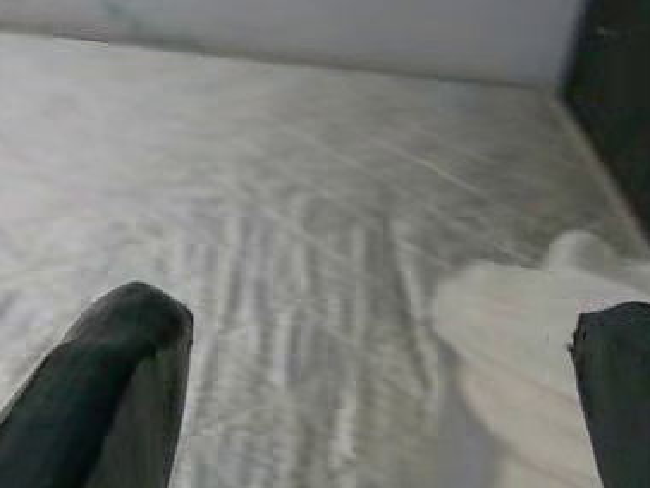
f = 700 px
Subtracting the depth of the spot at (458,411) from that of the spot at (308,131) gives 59.7 centimeters.
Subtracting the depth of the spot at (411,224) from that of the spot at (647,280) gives -34.4 centimeters.
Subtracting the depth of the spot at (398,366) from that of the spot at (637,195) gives 27.0 centimeters.
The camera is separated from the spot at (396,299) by 75.6 centimeters.
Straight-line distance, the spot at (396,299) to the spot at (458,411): 26.7 centimeters.
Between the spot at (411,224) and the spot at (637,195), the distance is 31.4 centimeters.
